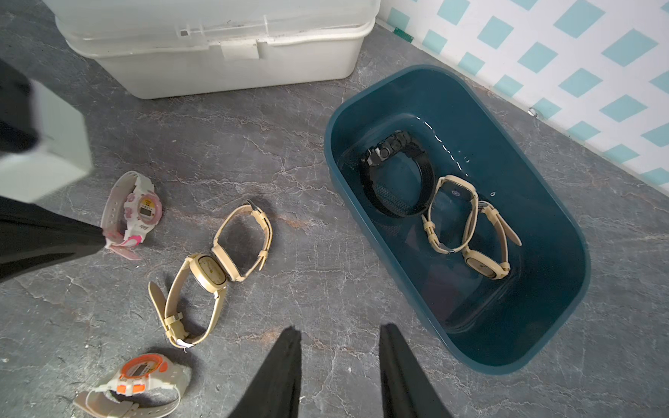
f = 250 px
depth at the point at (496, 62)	340 mm
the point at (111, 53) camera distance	208 mm
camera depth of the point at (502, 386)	249 mm
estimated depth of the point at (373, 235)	202 mm
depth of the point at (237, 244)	250 mm
